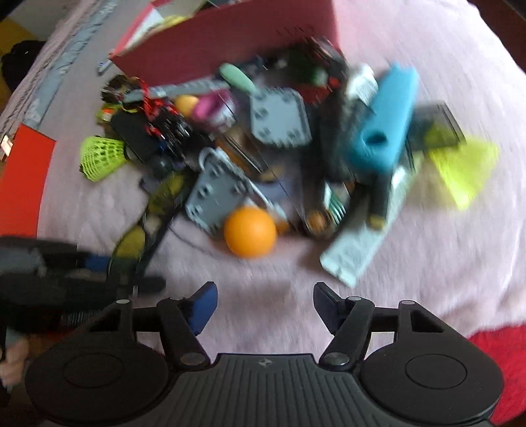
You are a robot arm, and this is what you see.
the orange ball near x=251, y=235 distance from lens: 17.5 cm
the orange ball near x=251, y=235 physical width: 3.9 cm
the pale fleece cover near x=457, y=263 z-depth: 15.1 cm
